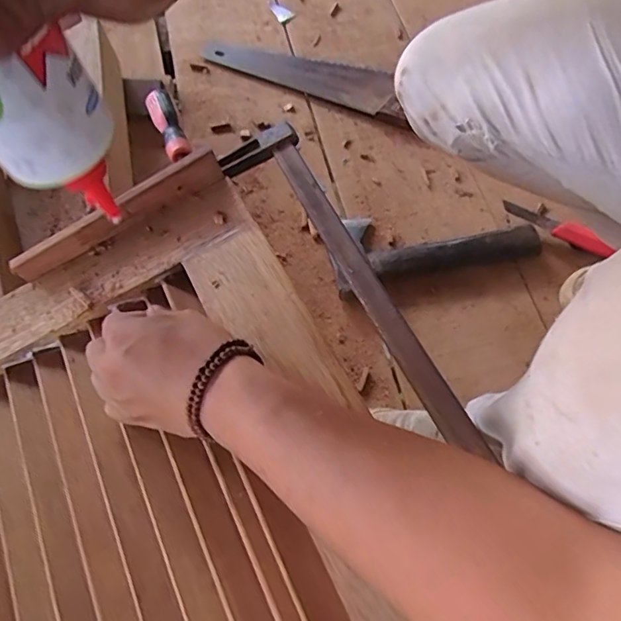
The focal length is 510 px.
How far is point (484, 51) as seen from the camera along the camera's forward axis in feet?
1.51

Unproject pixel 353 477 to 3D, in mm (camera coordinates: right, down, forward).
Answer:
(20, 77, 234)

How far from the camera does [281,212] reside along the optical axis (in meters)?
0.70

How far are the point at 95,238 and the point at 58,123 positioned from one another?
193mm

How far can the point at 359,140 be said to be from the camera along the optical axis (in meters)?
0.75

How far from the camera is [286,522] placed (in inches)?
12.76

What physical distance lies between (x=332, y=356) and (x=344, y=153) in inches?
18.26

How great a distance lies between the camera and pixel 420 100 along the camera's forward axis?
50.8cm

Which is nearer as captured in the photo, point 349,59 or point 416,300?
point 416,300

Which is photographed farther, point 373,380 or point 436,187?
point 436,187

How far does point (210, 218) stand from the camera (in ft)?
1.42

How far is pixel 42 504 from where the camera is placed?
36.5 centimetres

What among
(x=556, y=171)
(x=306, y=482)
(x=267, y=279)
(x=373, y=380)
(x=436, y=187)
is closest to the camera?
(x=306, y=482)

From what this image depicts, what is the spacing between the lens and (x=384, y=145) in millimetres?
740

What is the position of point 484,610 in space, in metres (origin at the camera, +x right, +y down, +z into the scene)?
(0.062, 0.107, 0.182)

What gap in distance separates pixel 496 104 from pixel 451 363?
29.4 cm

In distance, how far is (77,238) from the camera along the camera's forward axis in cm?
42.7

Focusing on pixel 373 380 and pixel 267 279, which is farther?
pixel 373 380

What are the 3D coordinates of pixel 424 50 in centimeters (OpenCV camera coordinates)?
(11.3, -25.7, 50.3)

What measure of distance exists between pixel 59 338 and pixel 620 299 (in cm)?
40.3

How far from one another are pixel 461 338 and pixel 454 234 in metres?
0.15

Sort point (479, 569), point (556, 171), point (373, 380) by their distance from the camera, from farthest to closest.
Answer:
point (373, 380) > point (556, 171) > point (479, 569)
